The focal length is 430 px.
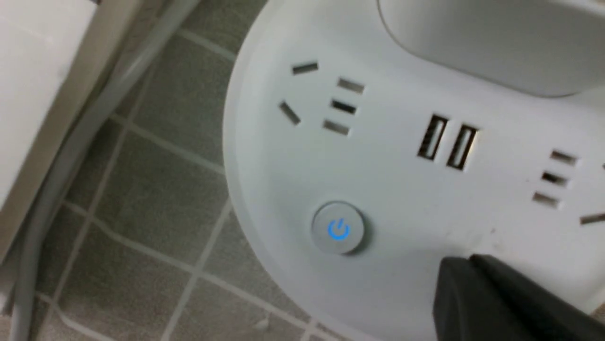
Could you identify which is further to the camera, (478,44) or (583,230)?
(583,230)

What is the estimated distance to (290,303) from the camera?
6.40 inches

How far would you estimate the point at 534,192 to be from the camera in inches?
4.83

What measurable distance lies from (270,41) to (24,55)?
0.070 meters

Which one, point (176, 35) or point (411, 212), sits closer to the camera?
point (411, 212)

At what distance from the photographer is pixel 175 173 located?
159 mm

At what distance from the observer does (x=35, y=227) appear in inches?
5.91

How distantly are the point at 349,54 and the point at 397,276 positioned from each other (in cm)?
6.6

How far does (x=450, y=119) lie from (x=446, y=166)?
13mm

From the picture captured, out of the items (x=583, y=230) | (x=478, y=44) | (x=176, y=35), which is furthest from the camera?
(x=176, y=35)

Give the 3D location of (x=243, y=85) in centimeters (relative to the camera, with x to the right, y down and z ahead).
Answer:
(-2.0, -2.8, 12.7)

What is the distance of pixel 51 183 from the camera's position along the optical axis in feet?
0.472

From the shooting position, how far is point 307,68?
123mm

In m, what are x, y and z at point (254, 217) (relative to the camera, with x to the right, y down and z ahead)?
(-0.017, 0.012, 0.131)

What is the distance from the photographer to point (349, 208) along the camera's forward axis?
0.125 metres

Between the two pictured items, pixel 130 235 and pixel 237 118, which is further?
pixel 130 235

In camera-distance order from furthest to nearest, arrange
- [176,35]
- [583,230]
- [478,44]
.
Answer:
1. [176,35]
2. [583,230]
3. [478,44]

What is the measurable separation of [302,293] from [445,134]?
64 millimetres

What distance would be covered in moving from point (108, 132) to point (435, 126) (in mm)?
116

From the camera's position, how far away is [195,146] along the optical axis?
6.22 inches

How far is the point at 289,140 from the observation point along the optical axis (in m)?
0.126

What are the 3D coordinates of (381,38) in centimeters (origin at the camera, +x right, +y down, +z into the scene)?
(2.0, -3.9, 12.1)

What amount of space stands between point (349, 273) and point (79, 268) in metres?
0.108
